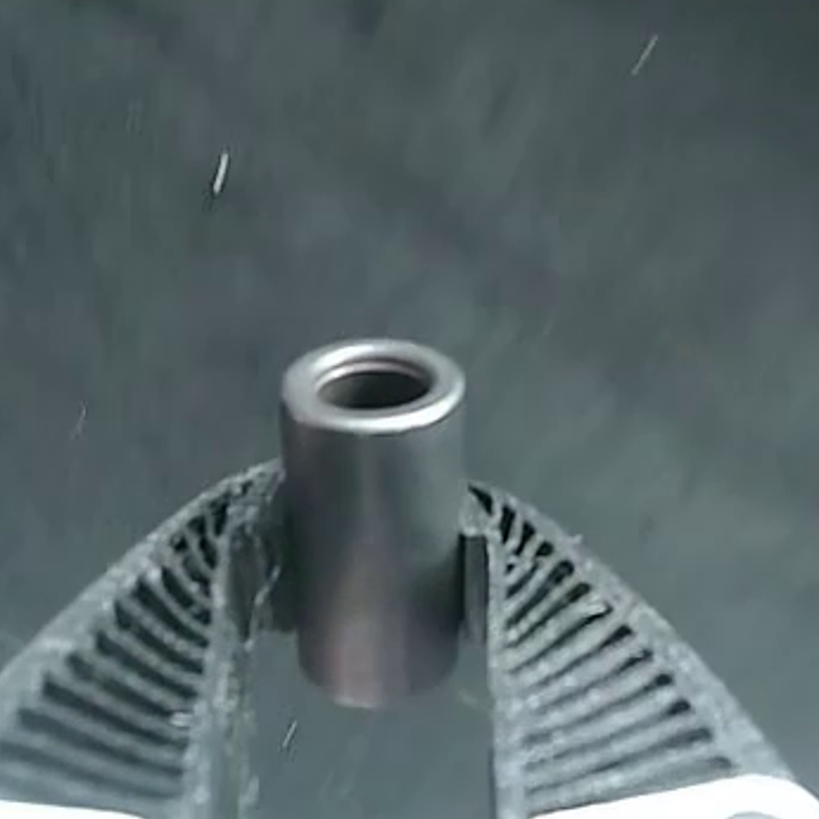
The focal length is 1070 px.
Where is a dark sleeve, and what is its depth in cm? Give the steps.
Position in the image: (369, 585)
Edges: (364, 340), (364, 708)
Span in the image = 708 − 340 = 368 px
True span ≈ 4.3 cm
Distance = focal length × true span / span in the image = 1070 × 4.3 / 368 = 12.5 cm
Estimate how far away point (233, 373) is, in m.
0.27
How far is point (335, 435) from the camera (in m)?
0.11
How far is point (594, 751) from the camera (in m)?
0.09
